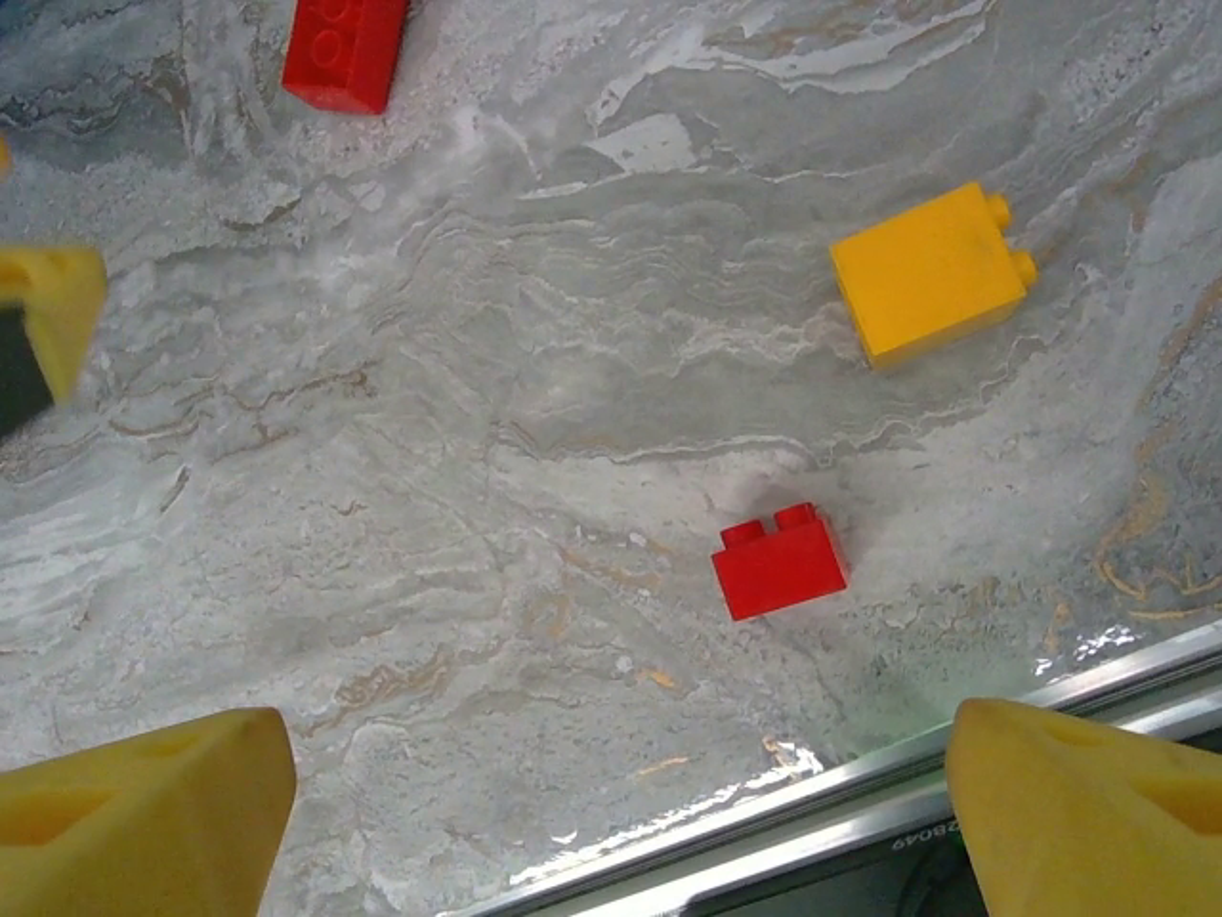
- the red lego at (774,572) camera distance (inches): 8
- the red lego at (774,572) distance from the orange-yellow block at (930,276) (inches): 3
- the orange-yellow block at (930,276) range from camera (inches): 7
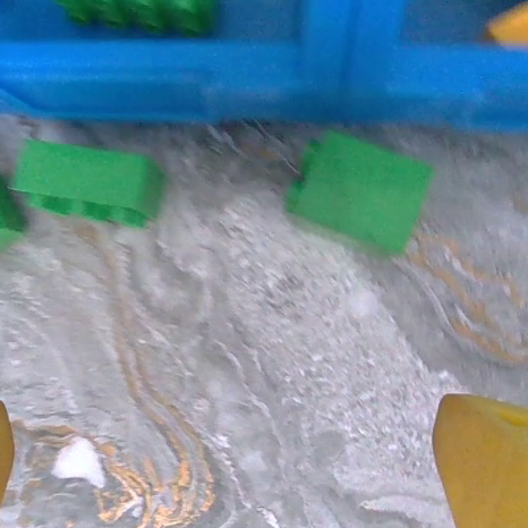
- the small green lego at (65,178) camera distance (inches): 7
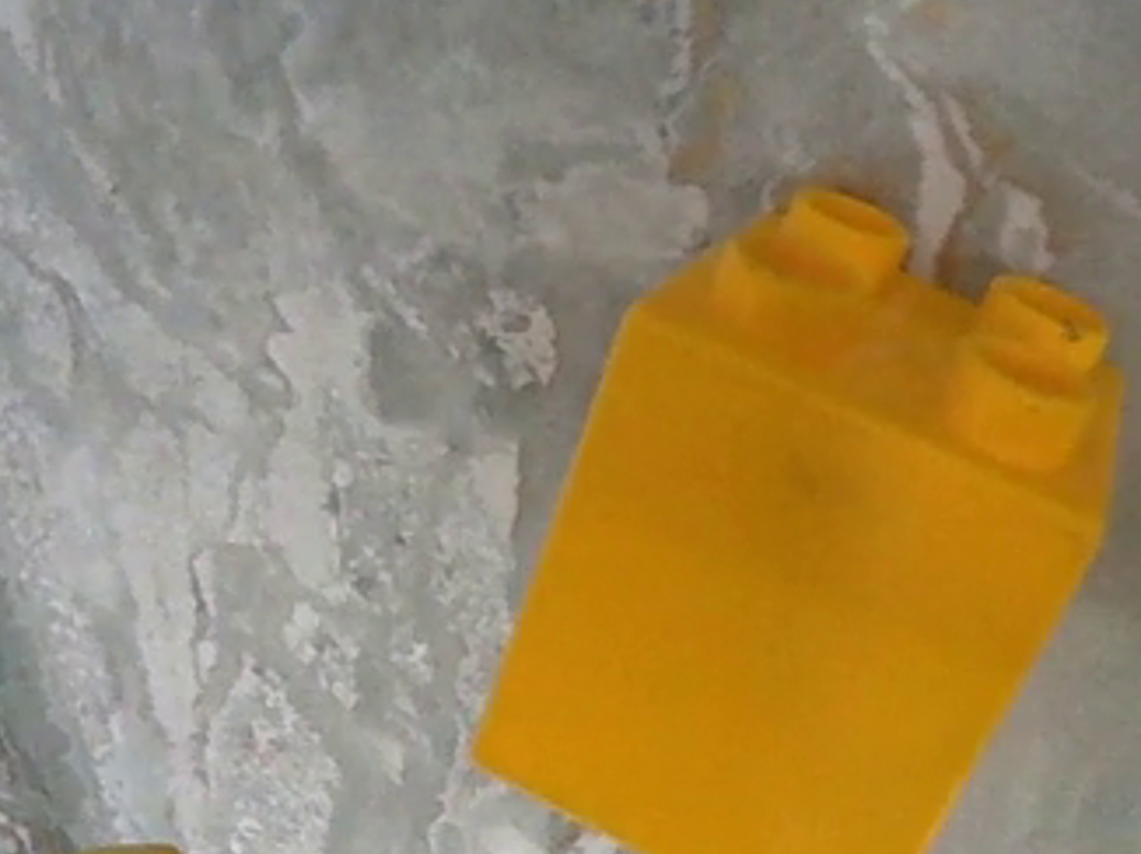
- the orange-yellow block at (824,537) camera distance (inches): 3
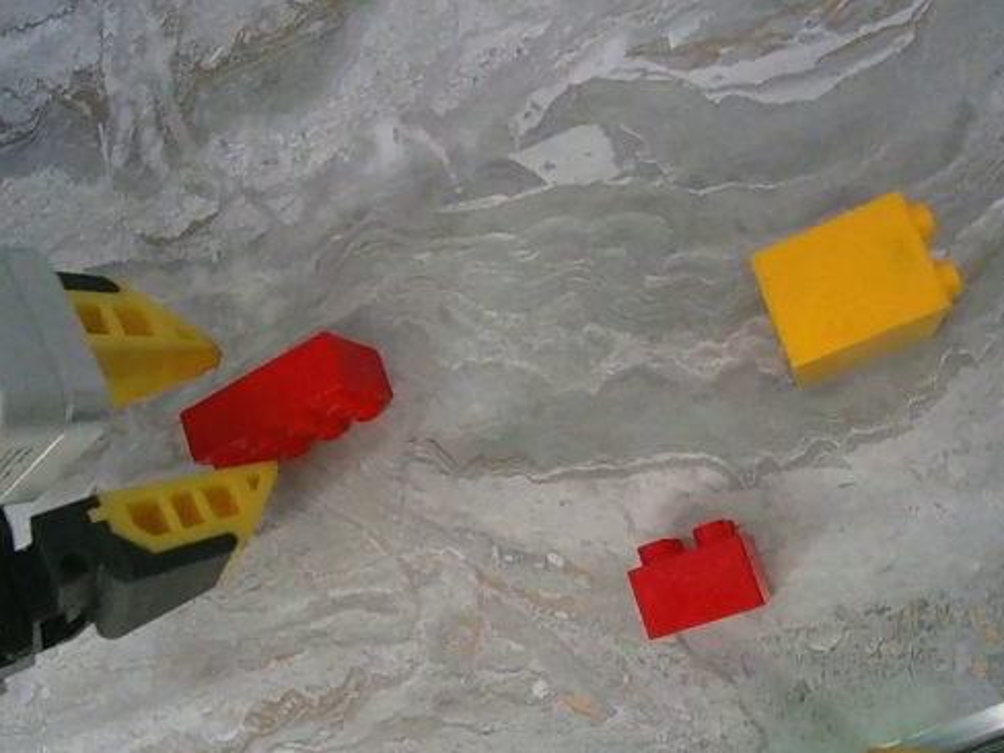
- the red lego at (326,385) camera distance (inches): 10
